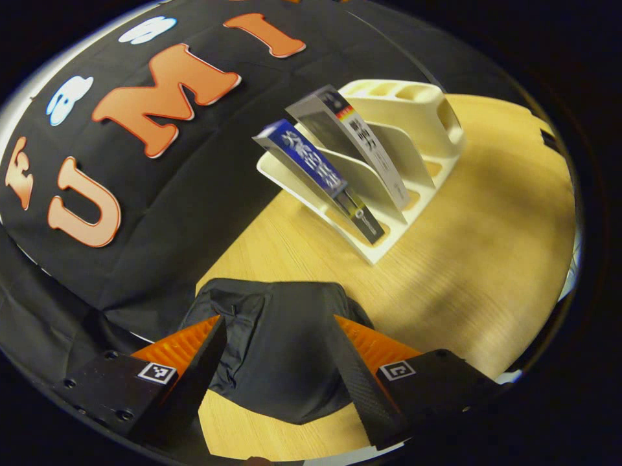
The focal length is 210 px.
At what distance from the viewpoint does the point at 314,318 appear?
0.301 m

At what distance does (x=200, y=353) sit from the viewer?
0.082 metres

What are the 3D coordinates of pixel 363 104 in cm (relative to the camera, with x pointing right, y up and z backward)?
(13.8, 32.4, -37.5)

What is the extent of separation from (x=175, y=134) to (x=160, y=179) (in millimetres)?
169

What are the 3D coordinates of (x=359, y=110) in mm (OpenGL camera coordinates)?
(132, 321, -401)

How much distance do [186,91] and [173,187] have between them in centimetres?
35.9

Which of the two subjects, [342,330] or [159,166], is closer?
[342,330]

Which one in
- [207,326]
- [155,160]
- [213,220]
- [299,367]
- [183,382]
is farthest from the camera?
[213,220]

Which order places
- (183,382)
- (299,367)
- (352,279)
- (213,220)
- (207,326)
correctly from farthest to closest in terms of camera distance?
1. (213,220)
2. (352,279)
3. (299,367)
4. (207,326)
5. (183,382)

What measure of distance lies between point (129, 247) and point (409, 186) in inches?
34.40

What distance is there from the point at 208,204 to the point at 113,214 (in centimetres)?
35.6

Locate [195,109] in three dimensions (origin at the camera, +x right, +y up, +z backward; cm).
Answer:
(-31.2, 42.6, -43.8)

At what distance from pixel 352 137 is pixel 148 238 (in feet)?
2.355

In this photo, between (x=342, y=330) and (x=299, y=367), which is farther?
(x=299, y=367)

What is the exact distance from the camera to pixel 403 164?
33.9 centimetres

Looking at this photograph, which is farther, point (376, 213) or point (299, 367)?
point (376, 213)

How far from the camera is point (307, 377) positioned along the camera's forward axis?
0.228 meters

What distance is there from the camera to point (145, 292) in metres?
0.639

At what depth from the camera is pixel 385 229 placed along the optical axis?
360 mm

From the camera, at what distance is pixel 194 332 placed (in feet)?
0.341

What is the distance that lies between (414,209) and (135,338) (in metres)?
1.232

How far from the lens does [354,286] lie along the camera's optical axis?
0.344 meters

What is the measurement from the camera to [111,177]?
393 millimetres
